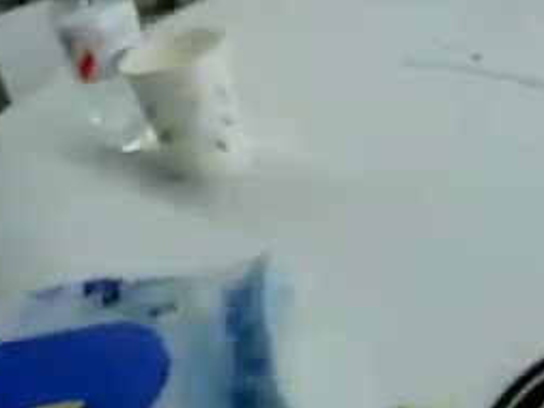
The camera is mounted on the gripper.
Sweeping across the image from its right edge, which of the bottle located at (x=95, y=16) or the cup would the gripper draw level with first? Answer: the cup
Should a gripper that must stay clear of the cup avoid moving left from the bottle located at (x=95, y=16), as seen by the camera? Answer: no
